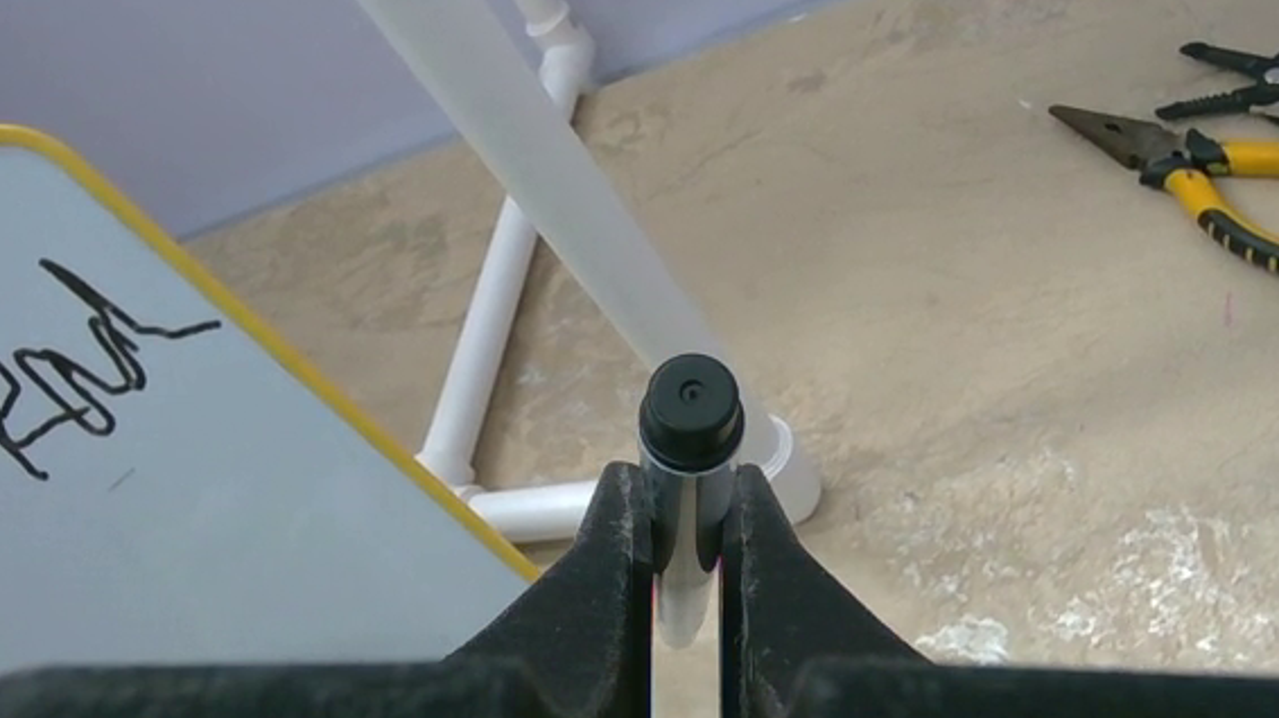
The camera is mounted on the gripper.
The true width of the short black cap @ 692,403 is 1.2 centimetres.
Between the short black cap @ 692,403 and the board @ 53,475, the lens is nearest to the short black cap.
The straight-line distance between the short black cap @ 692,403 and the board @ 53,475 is 30.1 centimetres.
